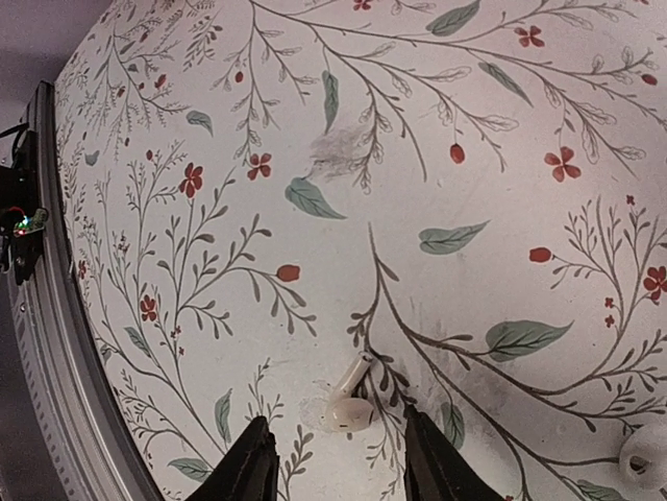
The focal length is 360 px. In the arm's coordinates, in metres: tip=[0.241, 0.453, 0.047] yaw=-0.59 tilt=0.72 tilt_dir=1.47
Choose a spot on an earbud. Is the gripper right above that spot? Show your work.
Earbud: pixel (348, 414)
Spot straight below the gripper: (375, 402)
Error right in the picture ≈ -0.009 m
Error up in the picture ≈ -0.003 m
Picture right, in the arm's axes = (cos(yaw), sin(yaw)) = (cos(-0.59), sin(-0.59)) = (0.831, -0.556)
Picture up, in the arm's axes = (-sin(yaw), cos(yaw)) = (0.556, 0.831)
Move = error right · picture right + error up · picture up = -0.009 · (0.831, -0.556) + (-0.003) · (0.556, 0.831) = (-0.009, 0.003) m
Goal = tip + move = (0.241, 0.453) + (-0.009, 0.003) = (0.232, 0.456) m
Distance to move = √((-0.009)² + 0.003²) = 0.009 m
Lined up (within 0.02 m)? 0.009 < 0.02, so yes
